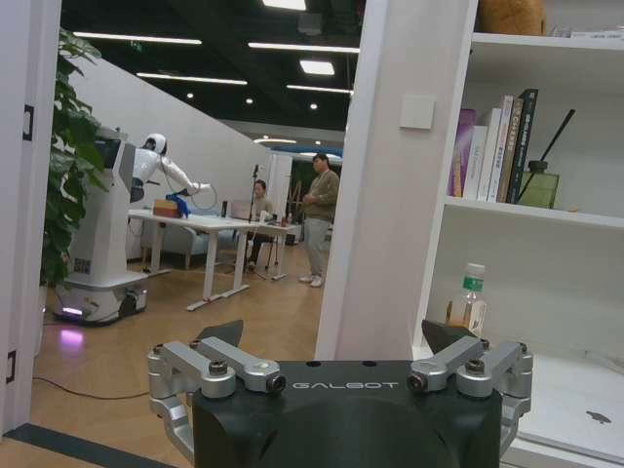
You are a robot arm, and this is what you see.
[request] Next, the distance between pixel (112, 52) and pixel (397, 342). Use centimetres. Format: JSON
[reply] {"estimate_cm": 816.7}
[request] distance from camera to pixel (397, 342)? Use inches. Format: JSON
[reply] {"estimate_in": 44.2}
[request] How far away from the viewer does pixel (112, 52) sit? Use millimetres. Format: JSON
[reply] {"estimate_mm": 7135}
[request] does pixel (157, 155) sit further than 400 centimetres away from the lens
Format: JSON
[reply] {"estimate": false}
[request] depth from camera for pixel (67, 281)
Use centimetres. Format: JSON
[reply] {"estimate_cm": 256.3}
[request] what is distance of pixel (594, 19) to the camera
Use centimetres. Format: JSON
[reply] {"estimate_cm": 95.2}
